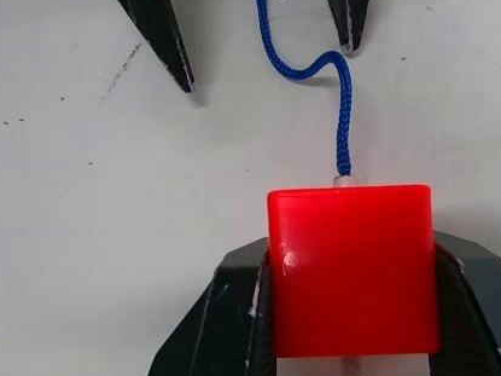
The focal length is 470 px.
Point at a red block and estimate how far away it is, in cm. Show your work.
Position in the image: (350, 248)
Edges: (349, 188), (357, 355)
Apparent size = sqrt((357 - 349)**2 + (355 - 188)**2) = 167 px
Real size ~ 2.9 cm
Depth = focal length * real size / apparent size = 470 * 2.9 / 167 = 8.2 cm
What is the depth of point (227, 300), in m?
0.071
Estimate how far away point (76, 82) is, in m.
0.122
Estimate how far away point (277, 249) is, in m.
0.084
